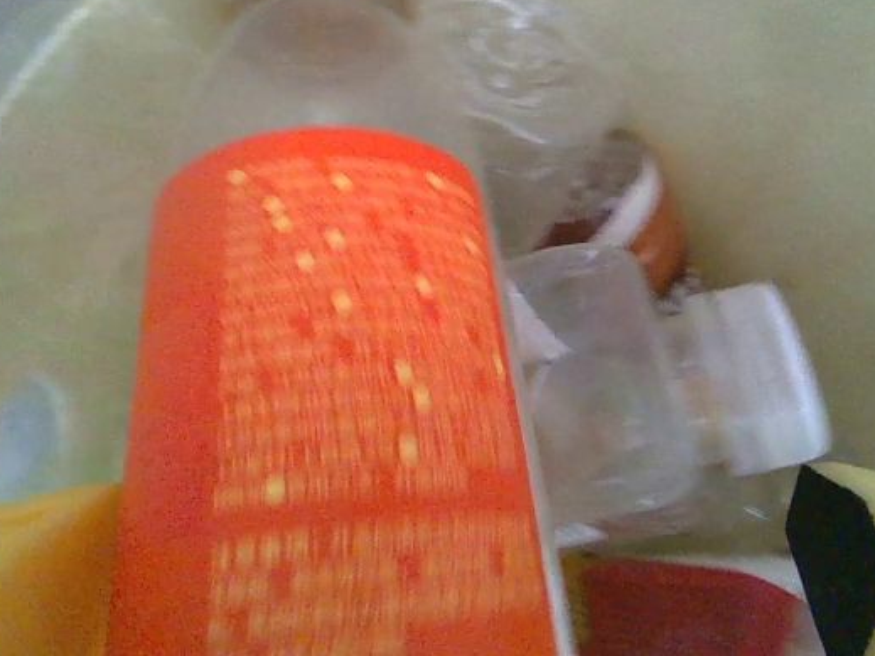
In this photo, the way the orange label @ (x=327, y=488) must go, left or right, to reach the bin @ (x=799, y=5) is right.
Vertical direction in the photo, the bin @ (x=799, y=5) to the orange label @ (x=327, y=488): down.
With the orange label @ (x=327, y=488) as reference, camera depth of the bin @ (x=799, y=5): farther.
